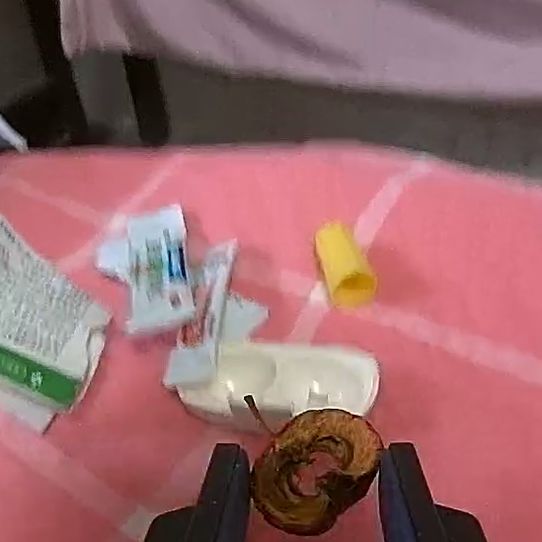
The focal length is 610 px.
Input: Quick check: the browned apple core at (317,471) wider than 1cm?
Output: yes
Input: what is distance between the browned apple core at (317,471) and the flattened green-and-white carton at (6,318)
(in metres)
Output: 0.107m
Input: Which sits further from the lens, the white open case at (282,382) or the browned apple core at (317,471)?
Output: the white open case
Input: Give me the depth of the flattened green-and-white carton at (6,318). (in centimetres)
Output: 16.4cm
